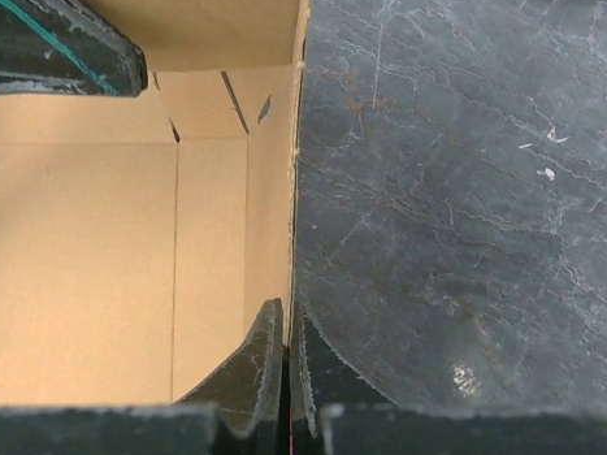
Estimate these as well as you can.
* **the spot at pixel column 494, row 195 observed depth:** 33.0 cm
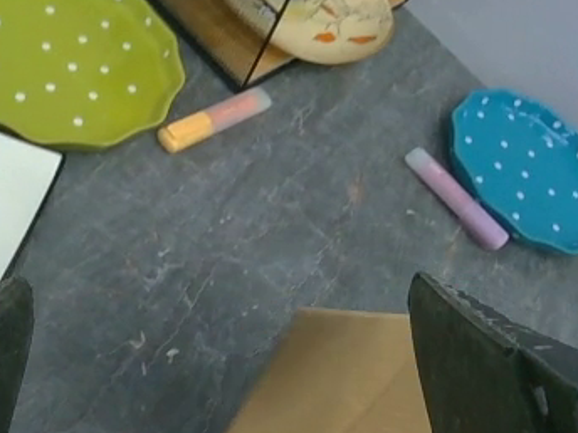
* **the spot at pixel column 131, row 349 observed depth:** 43.0 cm
